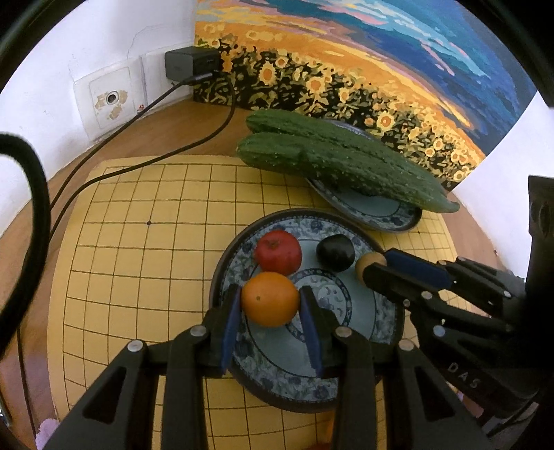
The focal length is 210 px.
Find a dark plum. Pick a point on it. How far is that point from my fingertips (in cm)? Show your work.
Where the fingertips would meet: at (267, 291), depth: about 13.1 cm
Dark plum: at (335, 248), depth: about 14.2 cm
Forward = object depth - fingertip depth = 14.2 - 13.1 = 1.1 cm
Right of the fingertips: about 4.7 cm
Down from the fingertips: about -2.6 cm
Straight-line distance = sqrt(forward^2 + right^2 + down^2) = sqrt(1.1^2 + 4.7^2 + (-2.6)^2) = 5.5 cm
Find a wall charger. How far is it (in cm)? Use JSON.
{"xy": [190, 62], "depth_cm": 15.6}
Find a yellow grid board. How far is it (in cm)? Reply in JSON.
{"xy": [138, 249], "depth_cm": 13.9}
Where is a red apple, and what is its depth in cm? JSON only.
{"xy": [278, 252], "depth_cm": 12.6}
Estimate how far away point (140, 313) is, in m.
0.118
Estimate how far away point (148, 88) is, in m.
0.189
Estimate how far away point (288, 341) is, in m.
0.126
